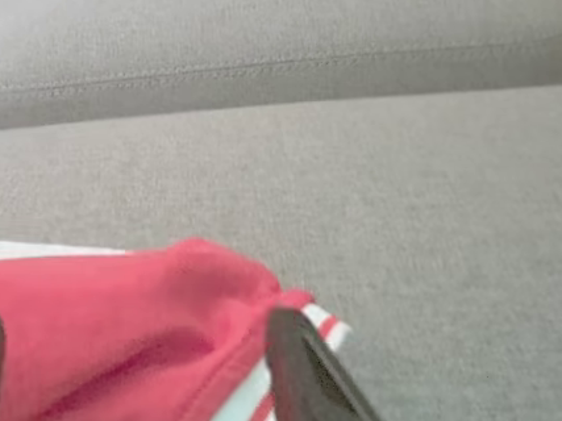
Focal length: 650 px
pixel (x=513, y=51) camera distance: 52.6 centimetres.
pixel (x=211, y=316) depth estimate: 17.3 centimetres.
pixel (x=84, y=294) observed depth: 15.7 centimetres.
